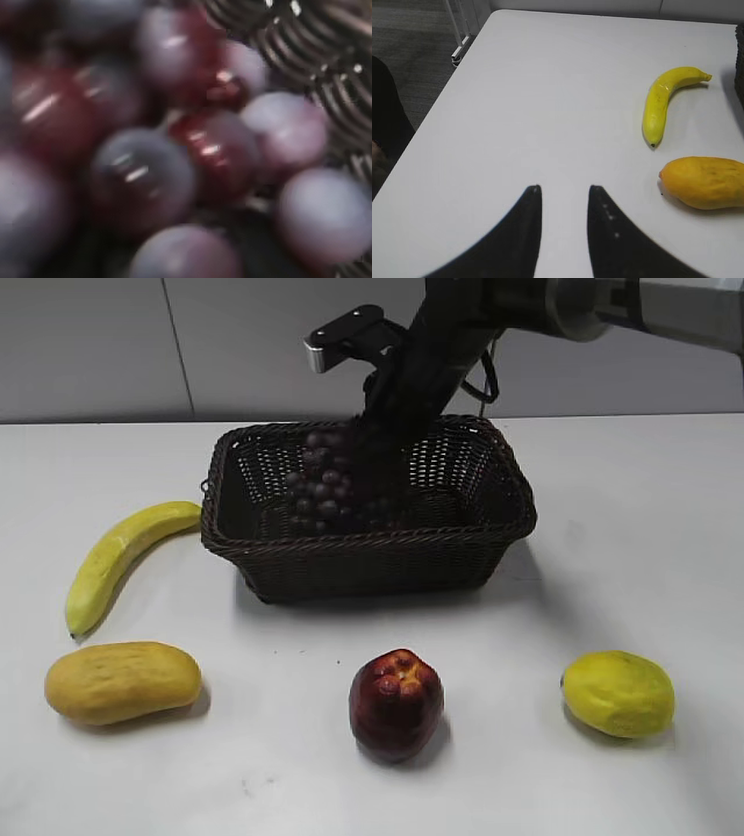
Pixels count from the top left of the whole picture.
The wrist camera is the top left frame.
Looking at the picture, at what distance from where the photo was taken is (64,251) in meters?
0.100

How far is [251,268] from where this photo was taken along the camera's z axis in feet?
0.319

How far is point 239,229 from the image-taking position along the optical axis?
0.107m

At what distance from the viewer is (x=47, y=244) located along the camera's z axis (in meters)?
0.095

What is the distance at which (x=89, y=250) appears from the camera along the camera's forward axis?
0.096 metres

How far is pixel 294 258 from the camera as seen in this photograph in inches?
4.18

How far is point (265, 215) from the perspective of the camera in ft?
0.370

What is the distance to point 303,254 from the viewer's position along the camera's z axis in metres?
0.104
